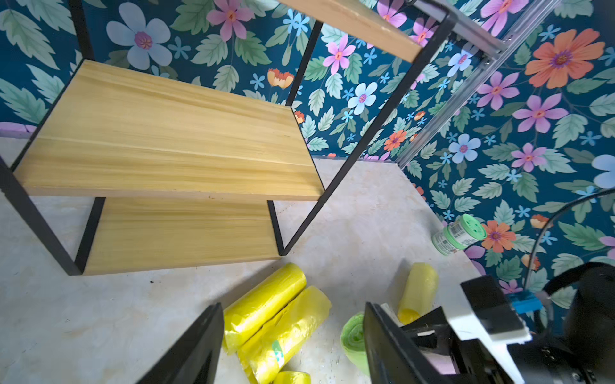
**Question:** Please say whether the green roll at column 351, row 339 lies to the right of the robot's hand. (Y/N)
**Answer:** Y

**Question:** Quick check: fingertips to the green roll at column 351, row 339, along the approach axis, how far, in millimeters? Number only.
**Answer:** 79

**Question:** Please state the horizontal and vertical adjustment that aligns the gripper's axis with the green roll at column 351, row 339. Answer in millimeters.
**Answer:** right: 59, down: 151

